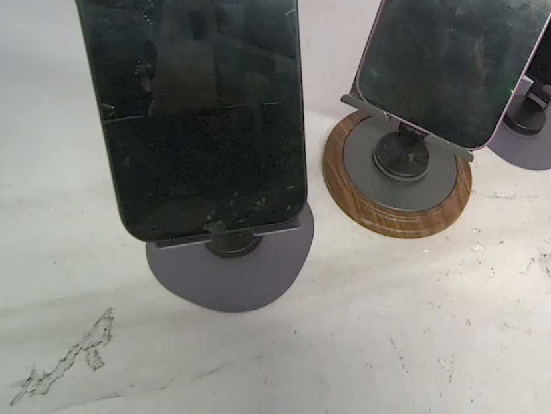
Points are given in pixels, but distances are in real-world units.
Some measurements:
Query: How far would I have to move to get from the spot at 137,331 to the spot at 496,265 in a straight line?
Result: Around 7.5 inches, point to point.
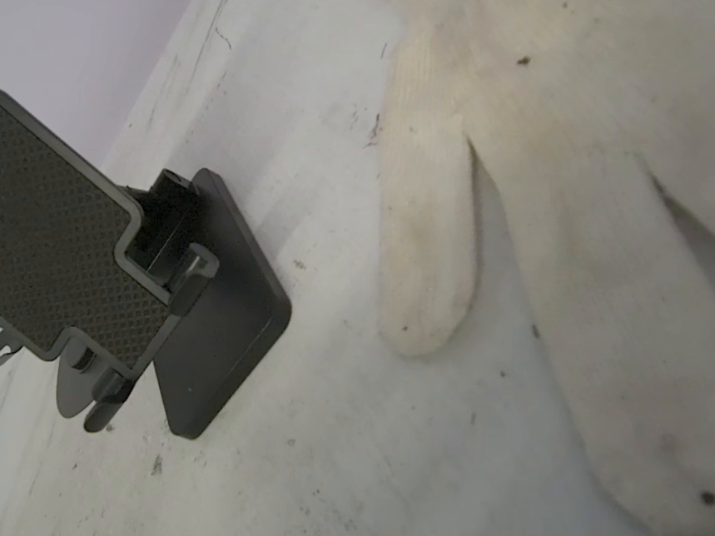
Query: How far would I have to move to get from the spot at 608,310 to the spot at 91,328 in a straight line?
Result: Around 6.1 inches, point to point.
